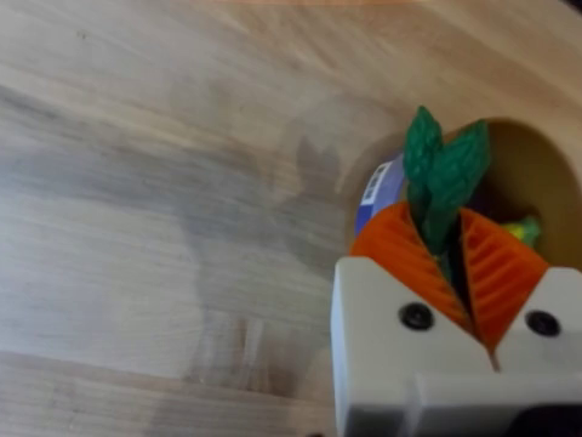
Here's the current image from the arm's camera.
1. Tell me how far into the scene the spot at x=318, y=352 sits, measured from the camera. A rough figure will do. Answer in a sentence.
The estimated depth of the spot at x=318, y=352 from the camera is 307 millimeters.
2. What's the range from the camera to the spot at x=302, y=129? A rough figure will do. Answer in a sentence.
Seen from the camera, the spot at x=302, y=129 lies at a depth of 320 millimeters.
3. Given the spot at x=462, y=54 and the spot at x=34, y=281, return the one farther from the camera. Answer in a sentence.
Measured from the camera, the farther of the spot at x=462, y=54 and the spot at x=34, y=281 is the spot at x=462, y=54.
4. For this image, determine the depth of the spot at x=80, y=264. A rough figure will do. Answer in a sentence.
The distance from the camera to the spot at x=80, y=264 is 263 millimeters.
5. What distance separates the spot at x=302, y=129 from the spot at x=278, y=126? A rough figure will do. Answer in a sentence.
Taking depth into account, the spot at x=302, y=129 and the spot at x=278, y=126 are 18 millimeters apart.
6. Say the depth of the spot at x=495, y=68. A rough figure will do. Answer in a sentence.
The depth at the spot at x=495, y=68 is 394 millimeters.
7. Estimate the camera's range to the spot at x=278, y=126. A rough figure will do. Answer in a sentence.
The range from the camera to the spot at x=278, y=126 is 314 millimeters.
